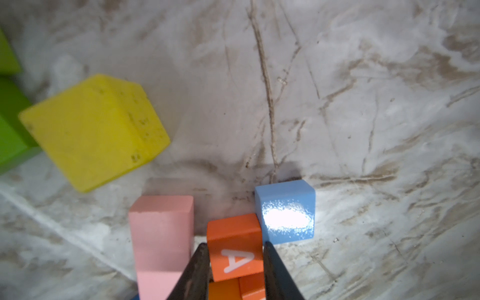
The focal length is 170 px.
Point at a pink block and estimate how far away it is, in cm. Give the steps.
Position in the image: (160, 216)
Opposite edges: (133, 247), (192, 247)
Apparent size = 192 − 133 = 59 px
Actual size ≈ 2.9 cm
Distance from the camera = focal length × actual size ÷ apparent size = 170 × 2.9 ÷ 59 = 8.4 cm
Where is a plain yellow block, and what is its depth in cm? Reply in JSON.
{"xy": [97, 128], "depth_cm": 5.4}
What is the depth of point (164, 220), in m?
0.08
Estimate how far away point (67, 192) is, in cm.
8.8
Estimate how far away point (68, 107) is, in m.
0.05
